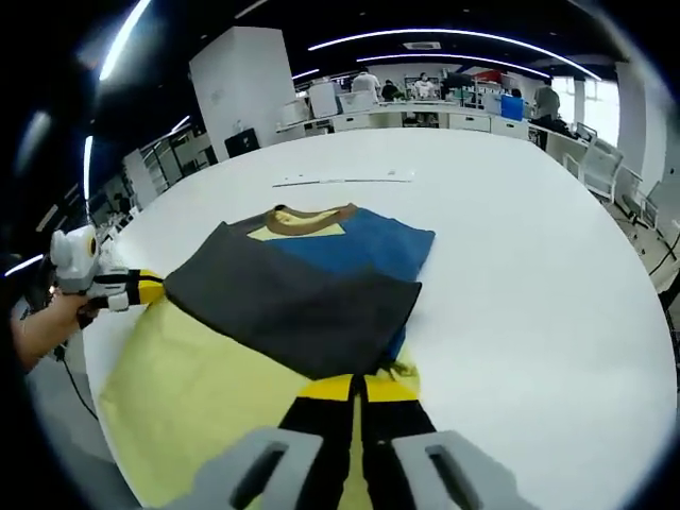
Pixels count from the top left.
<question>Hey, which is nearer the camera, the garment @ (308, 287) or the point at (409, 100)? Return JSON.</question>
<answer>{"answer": "garment @ (308, 287)"}</answer>
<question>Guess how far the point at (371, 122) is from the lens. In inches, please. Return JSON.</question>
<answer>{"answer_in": 73.9}</answer>
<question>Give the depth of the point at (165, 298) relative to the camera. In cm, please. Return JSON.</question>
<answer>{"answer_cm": 23.4}</answer>
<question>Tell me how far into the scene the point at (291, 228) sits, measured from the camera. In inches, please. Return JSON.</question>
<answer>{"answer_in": 11.1}</answer>
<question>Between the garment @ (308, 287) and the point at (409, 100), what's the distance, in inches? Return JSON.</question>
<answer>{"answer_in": 230.8}</answer>
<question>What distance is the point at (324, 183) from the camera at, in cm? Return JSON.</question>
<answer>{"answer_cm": 40.1}</answer>
